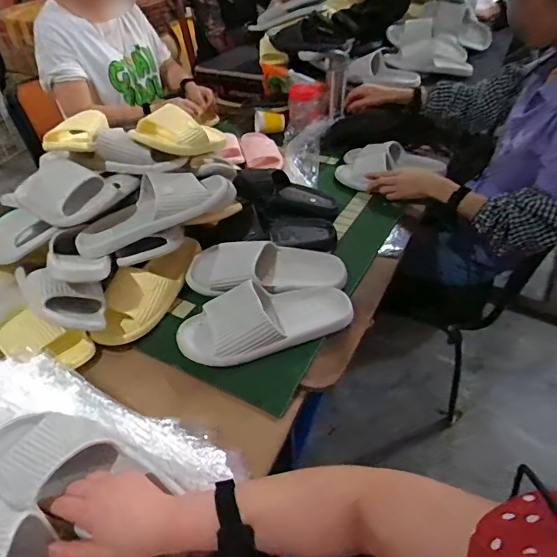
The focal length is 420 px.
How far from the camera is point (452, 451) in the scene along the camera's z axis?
1.408 meters

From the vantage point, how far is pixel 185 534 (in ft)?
1.387

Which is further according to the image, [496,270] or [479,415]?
[479,415]

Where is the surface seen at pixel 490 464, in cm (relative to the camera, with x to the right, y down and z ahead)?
(68.9, 60.6, 136.2)

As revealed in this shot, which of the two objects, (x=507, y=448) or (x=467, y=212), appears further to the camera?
(x=507, y=448)

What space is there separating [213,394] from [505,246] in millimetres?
704

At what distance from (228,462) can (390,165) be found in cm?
90.1

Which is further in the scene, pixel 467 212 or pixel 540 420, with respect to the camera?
pixel 540 420

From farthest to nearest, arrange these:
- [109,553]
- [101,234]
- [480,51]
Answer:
1. [480,51]
2. [101,234]
3. [109,553]

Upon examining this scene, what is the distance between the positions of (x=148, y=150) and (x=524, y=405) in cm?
154.9

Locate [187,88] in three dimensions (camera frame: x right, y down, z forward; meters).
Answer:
(-0.339, -0.709, 1.560)

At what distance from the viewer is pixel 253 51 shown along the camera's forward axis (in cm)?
176.8

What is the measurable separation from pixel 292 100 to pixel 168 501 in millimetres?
1244

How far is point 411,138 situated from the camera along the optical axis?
1413mm

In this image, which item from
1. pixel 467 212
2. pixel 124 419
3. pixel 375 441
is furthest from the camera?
pixel 375 441

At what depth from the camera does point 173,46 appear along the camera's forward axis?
254.7 centimetres

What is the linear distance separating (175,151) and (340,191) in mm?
516

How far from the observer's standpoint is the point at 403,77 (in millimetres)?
1416

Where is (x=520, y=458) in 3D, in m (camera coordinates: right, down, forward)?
(0.770, 0.573, 1.333)

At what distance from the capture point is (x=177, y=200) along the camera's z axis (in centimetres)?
75.3

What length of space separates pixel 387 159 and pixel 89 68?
99.3 centimetres

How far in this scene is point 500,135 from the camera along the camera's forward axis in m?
1.110

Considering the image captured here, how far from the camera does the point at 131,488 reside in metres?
0.460
